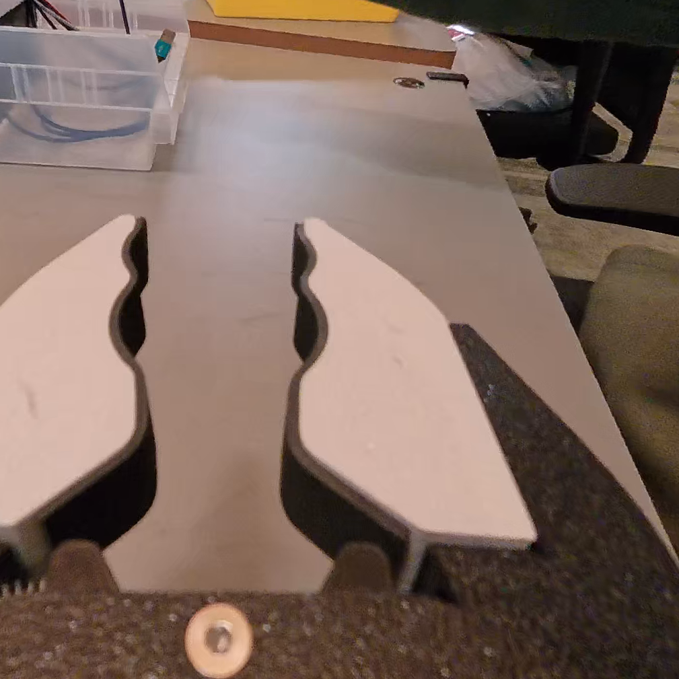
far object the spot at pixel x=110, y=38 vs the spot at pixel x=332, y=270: spot at pixel x=110, y=38
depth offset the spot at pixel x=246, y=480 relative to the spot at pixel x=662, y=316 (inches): -4.0
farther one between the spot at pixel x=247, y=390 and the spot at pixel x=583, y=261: spot at pixel x=583, y=261
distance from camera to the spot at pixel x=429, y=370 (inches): 3.5
